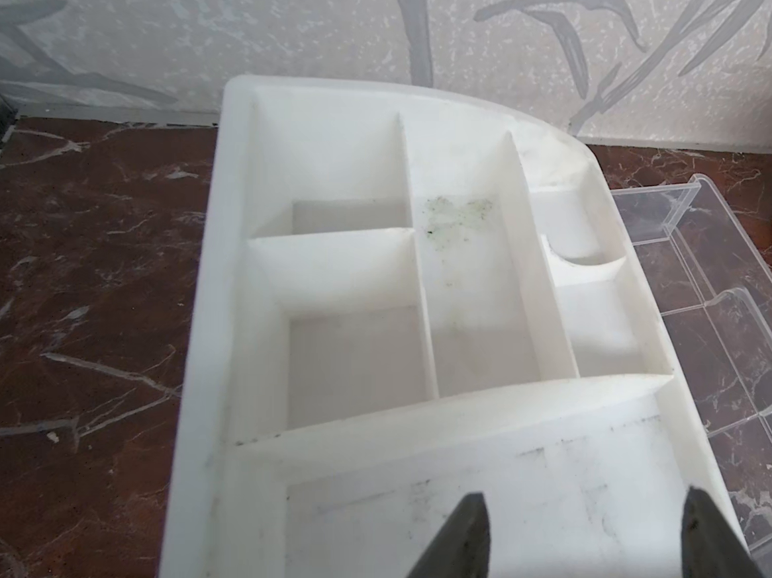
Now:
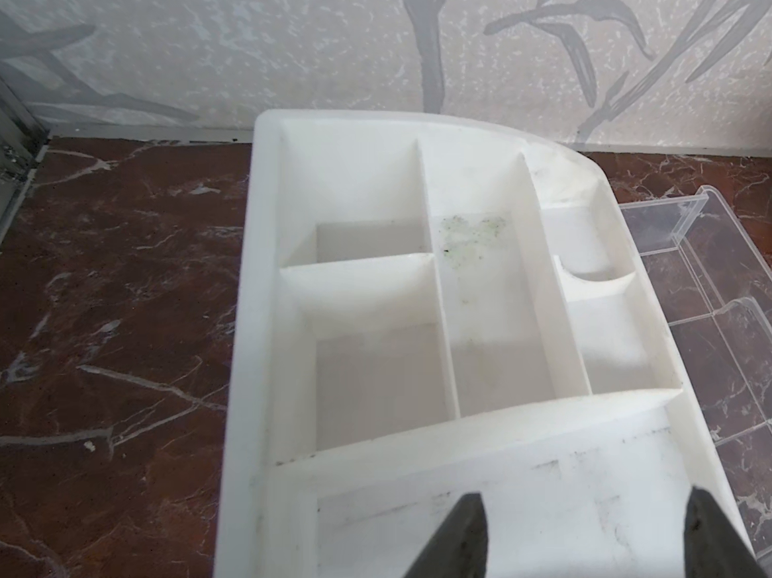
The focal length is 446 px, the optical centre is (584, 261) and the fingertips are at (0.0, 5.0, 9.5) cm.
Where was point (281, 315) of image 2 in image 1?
[247, 289]
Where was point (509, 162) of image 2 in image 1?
[496, 141]
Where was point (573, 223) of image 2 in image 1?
[562, 207]
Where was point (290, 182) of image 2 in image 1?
[262, 151]
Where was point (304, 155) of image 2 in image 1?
[278, 124]
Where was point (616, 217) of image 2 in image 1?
[606, 201]
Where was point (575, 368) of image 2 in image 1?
[562, 352]
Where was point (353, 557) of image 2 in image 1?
[326, 548]
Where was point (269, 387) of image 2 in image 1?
[230, 363]
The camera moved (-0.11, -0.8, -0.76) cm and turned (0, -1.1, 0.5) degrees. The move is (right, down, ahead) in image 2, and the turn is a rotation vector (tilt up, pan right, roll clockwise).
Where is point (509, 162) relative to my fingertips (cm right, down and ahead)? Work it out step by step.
Match in image 1: (496, 141)
Lens distortion: small, but non-square pixels can throw off triangulation
Depth by eye ≈ 23.4 cm
Right of the camera ≈ -3.9 cm
Down from the camera ≈ -4.9 cm
From the fingertips = (right, down, depth) - fingertips = (-3.9, -4.9, 23.4) - (0.0, 5.0, 9.5) = (-3.9, -9.9, 13.9) cm
Between the fingers? no
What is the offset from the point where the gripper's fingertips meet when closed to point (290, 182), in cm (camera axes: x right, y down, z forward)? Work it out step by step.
Match in image 1: (262, 151)
Lens distortion: small, but non-square pixels can throw off triangulation
Depth by eye ≈ 18.3 cm
Right of the camera = (x - centre x) · depth / focal length = (290 - 584) · 18.3 / 446 = -12.1 cm
Down from the camera = (y - centre y) · depth / focal length = (182 - 261) · 18.3 / 446 = -3.2 cm
From the fingertips = (right, down, depth) - fingertips = (-12.1, -3.2, 18.3) - (0.0, 5.0, 9.5) = (-12.1, -8.2, 8.8) cm
Between the fingers? no
